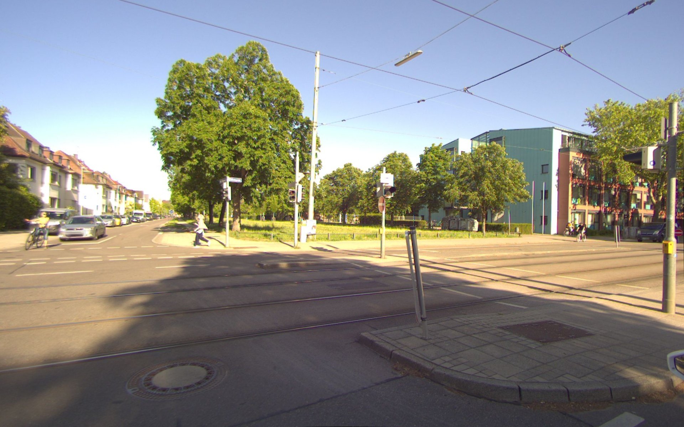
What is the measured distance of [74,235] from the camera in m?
20.1

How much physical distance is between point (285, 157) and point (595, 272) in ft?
62.3

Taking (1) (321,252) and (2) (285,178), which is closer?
(1) (321,252)

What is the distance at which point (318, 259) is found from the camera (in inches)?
462

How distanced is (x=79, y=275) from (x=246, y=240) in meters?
11.6

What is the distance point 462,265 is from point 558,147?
4281 centimetres

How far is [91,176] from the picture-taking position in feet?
228

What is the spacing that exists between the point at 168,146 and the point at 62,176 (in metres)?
40.0

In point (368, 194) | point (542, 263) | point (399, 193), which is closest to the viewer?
point (542, 263)

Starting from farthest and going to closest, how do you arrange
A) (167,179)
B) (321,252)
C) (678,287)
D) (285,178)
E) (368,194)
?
(368,194), (167,179), (285,178), (321,252), (678,287)

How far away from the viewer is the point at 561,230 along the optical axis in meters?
44.7

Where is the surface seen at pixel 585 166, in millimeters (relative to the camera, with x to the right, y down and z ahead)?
(31786, -6304, 46326)

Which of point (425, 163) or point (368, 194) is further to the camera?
point (368, 194)

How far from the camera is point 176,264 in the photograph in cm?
1025

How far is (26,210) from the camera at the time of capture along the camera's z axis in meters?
28.5

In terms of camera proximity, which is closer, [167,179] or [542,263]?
[542,263]

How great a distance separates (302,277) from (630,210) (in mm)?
61938

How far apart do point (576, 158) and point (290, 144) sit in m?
40.1

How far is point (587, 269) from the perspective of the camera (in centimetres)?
1094

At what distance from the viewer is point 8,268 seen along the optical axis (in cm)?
889

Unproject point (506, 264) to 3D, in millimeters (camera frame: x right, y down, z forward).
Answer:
(5422, 1570, 11761)

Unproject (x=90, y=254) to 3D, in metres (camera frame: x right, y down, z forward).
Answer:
(-9.40, 1.36, 12.96)

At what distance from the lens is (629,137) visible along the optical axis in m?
40.3
